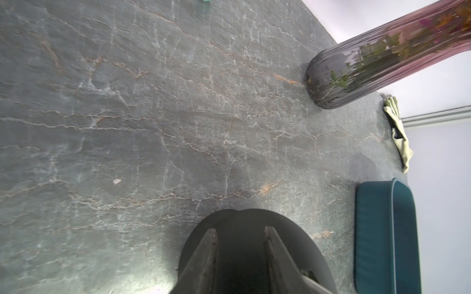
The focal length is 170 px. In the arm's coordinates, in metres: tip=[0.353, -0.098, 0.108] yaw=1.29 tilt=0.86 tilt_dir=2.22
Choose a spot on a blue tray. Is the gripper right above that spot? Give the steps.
Blue tray: at (386, 242)
Where the gripper would land: (186, 212)
Gap right in the picture ~ 0.341 m
Gap up in the picture ~ -0.074 m
Picture right, in the arm's axes = (cos(yaw), sin(yaw)) = (cos(1.29), sin(1.29)) = (0.277, 0.961)
Picture up, in the arm's axes = (-sin(yaw), cos(yaw)) = (-0.961, 0.277)
Move = gap right * picture right + gap up * picture up = 0.341 * (0.277, 0.961) + (-0.074) * (-0.961, 0.277) = (0.166, 0.307) m
Goal = tip + move = (0.353, -0.098) + (0.166, 0.307) = (0.519, 0.209) m
Length of the move = sqrt(0.166**2 + 0.307**2) = 0.349 m
Lined up (within 0.02 m)? 0.349 >= 0.02, so no
